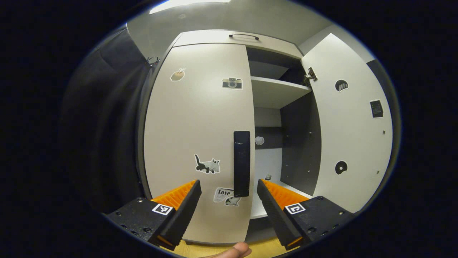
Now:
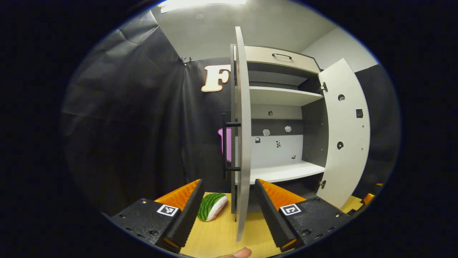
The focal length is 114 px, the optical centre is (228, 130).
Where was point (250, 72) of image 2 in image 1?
hidden
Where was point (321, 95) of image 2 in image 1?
[308, 87]
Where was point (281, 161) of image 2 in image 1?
hidden
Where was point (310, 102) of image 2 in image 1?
[292, 101]
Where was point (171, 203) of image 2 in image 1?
on the gripper
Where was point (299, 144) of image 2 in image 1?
[277, 162]
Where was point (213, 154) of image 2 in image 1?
hidden
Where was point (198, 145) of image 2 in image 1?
hidden
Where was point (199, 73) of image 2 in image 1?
hidden
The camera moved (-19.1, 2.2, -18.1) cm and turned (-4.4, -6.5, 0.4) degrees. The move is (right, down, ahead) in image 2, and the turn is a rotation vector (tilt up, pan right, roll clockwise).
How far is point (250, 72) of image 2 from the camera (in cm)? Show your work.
In image 1: hidden, so can't triangulate
Estimated depth ≈ 55.8 cm
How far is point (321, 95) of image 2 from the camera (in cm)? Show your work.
In image 1: (308, 87)
Lens distortion: too large to triangulate
Estimated depth ≈ 43.8 cm
